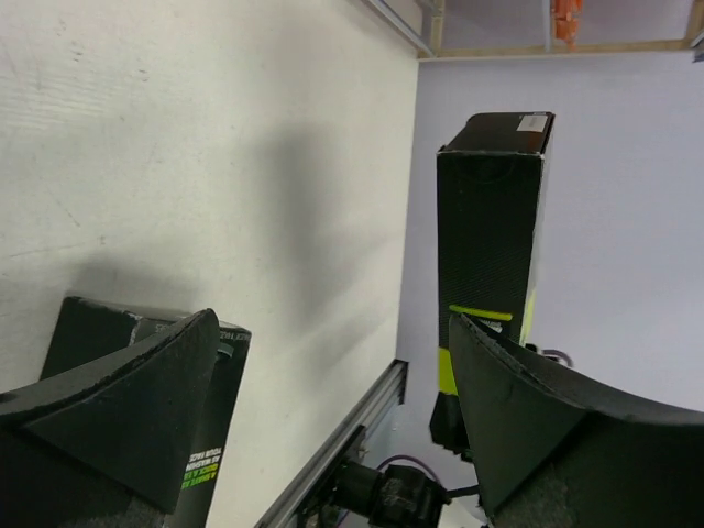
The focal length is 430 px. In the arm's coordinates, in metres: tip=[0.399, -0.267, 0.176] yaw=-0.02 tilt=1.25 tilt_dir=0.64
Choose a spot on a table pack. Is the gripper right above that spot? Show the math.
Table pack: pixel (110, 325)
Spot straight below the gripper: (48, 269)
Error right in the picture: about 0.001 m
Error up in the picture: about -0.023 m
Picture right, in the arm's axes = (cos(yaw), sin(yaw)) = (cos(-0.02), sin(-0.02)) = (1.000, -0.020)
Picture up, in the arm's axes = (-sin(yaw), cos(yaw)) = (0.020, 1.000)
Move = error right * picture right + error up * picture up = 0.001 * (1.000, -0.020) + (-0.023) * (0.020, 1.000) = (0.001, -0.023) m
Target = tip + move = (0.399, -0.267) + (0.001, -0.023) = (0.400, -0.290) m
Length of the move = sqrt(0.001^2 + (-0.023)^2) = 0.023 m
Lined up (within 0.02 m)? 0.023 >= 0.02, so no
